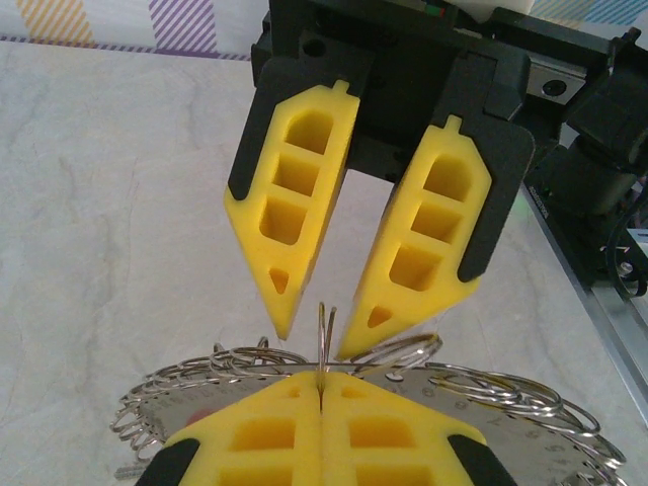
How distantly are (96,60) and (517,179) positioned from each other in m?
0.582

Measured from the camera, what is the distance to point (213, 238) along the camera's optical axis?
0.329 meters

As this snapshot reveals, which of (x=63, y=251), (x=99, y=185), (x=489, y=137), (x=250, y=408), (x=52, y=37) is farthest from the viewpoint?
(x=52, y=37)

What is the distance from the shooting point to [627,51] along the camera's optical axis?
290 millimetres

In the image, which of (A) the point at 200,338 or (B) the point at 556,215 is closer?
(A) the point at 200,338

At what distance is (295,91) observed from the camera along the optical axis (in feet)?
0.323

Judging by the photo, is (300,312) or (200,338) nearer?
(200,338)

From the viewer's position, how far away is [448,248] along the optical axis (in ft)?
0.311

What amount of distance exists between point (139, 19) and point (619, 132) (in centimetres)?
59.2

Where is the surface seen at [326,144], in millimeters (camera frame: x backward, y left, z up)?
(-104, -2, 26)

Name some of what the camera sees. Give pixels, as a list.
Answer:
- keyring [204, 406]

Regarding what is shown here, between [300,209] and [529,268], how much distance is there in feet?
1.007

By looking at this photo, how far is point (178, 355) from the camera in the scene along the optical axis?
0.851 ft

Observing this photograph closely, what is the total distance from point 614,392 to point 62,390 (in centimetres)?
36.0

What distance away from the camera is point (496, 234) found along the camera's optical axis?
9.5 cm

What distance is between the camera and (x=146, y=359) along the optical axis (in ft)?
0.838

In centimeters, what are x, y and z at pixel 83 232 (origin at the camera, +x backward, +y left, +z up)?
(-32.1, 19.1, 1.0)

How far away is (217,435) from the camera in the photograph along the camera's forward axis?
6.4 centimetres
